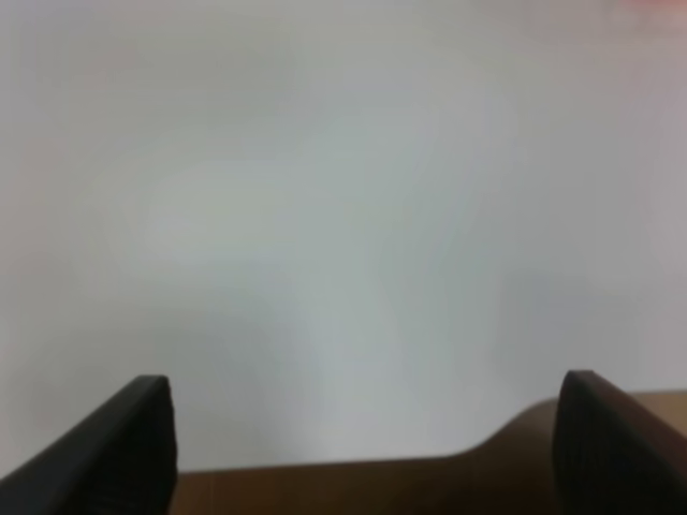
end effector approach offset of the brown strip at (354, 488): 0.143 m.
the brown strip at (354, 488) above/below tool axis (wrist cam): 0.146 m down.
